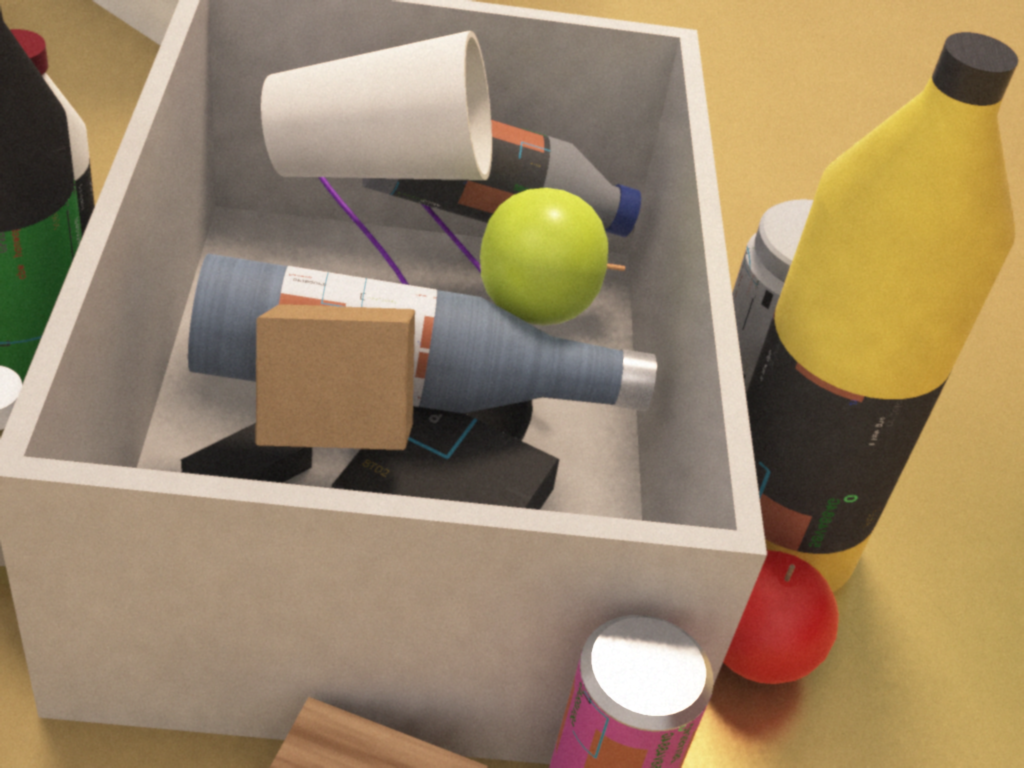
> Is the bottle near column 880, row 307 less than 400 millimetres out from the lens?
no
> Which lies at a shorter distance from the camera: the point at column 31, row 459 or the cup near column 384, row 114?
the point at column 31, row 459
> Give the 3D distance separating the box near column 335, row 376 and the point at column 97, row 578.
131 millimetres
